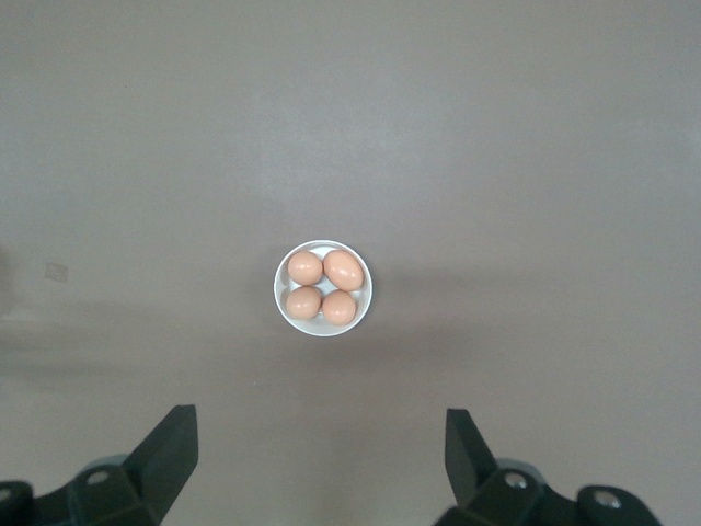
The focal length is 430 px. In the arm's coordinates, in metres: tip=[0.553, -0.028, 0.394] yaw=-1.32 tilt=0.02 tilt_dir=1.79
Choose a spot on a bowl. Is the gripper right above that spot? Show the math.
Bowl: at (318, 326)
Where the gripper would land: (347, 280)
Gap right in the image: about -0.039 m
Gap up in the image: about -0.058 m
Image right, in the arm's axes = (cos(yaw), sin(yaw)) = (cos(-1.32), sin(-1.32)) = (0.248, -0.969)
Image up, in the arm's axes = (-sin(yaw), cos(yaw)) = (0.969, 0.248)
Move = gap right * image right + gap up * image up = -0.039 * (0.248, -0.969) + (-0.058) * (0.969, 0.248) = (-0.066, 0.023) m
New position = tip + move = (0.553, -0.028) + (-0.066, 0.023) = (0.487, -0.005) m
Distance to move = sqrt((-0.066)^2 + 0.023^2) = 0.070 m
Lined up (within 0.02 m)? 0.070 >= 0.02, so no
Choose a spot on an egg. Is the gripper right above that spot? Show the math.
Egg: at (342, 267)
Where the gripper would land: (347, 280)
Gap right in the image: about -0.006 m
Gap up in the image: about 0.015 m
Image right, in the arm's axes = (cos(yaw), sin(yaw)) = (cos(-1.32), sin(-1.32)) = (0.248, -0.969)
Image up, in the arm's axes = (-sin(yaw), cos(yaw)) = (0.969, 0.248)
Move = gap right * image right + gap up * image up = -0.006 * (0.248, -0.969) + 0.015 * (0.969, 0.248) = (0.013, 0.010) m
New position = tip + move = (0.553, -0.028) + (0.013, 0.010) = (0.566, -0.018) m
Distance to move = sqrt(0.013^2 + 0.010^2) = 0.016 m
Lined up (within 0.02 m)? 0.016 < 0.02, so yes
